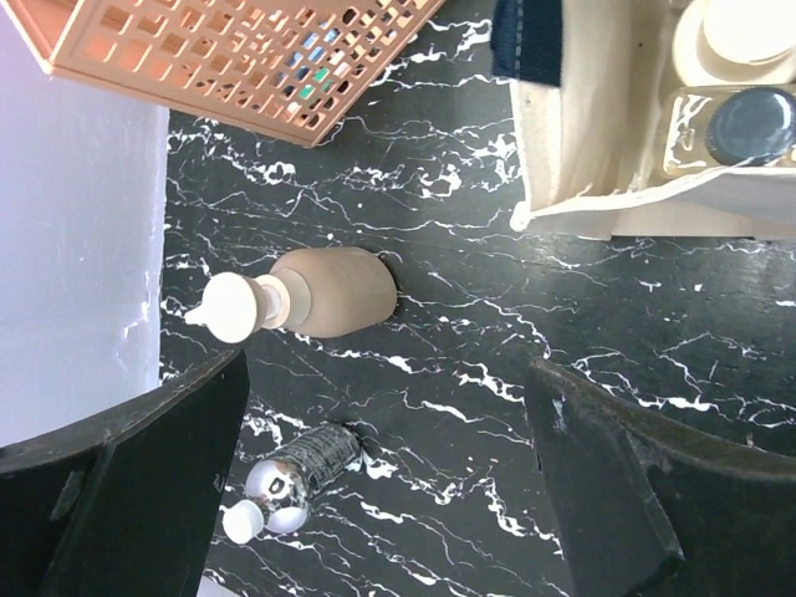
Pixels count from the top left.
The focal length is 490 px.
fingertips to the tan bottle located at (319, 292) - 24.4 cm
